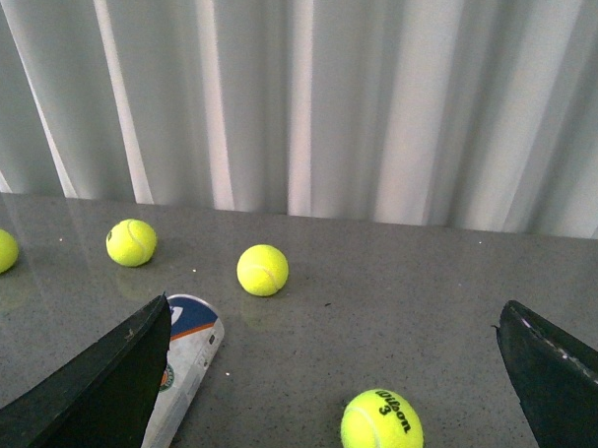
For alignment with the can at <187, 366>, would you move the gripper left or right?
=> left
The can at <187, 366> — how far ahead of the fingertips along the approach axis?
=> about 170mm
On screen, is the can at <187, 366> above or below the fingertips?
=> below
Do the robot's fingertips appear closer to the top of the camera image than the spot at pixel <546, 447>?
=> yes
